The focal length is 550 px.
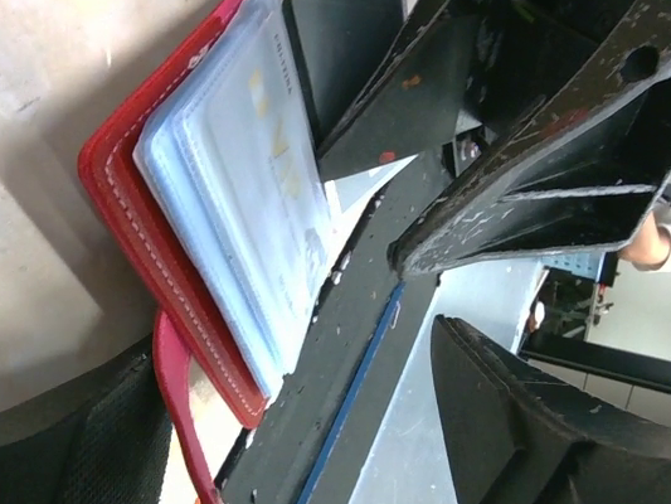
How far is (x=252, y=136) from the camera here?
140 millimetres

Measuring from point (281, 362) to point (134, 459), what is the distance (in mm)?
69

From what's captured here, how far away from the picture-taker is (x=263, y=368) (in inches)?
6.09

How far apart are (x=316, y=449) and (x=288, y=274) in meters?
0.114

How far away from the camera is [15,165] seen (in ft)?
0.334

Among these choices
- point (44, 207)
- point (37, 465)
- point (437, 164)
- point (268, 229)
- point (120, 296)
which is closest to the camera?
point (37, 465)

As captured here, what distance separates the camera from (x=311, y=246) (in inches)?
7.44

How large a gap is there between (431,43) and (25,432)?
0.525 feet

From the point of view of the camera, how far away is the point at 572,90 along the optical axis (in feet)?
0.464

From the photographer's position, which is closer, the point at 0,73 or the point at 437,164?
the point at 0,73

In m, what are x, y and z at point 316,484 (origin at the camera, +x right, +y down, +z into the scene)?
(-0.009, 0.106, 0.245)

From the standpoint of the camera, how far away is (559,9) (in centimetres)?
17.7

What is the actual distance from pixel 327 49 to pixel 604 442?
0.463 feet

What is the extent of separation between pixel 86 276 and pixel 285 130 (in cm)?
7.0

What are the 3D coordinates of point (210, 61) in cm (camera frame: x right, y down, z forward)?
(-2.9, -4.4, 12.5)

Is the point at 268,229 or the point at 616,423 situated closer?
the point at 616,423

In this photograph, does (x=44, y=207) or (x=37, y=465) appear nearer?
(x=37, y=465)

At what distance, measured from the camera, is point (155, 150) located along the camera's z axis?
0.339 ft

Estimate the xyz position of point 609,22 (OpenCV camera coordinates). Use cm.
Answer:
(8.1, -6.8, 16.4)

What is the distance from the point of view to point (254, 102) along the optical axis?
5.52 inches

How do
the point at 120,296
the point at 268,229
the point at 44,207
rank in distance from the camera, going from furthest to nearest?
the point at 268,229, the point at 120,296, the point at 44,207

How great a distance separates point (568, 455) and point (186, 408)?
0.303 feet

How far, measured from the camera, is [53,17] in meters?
0.103
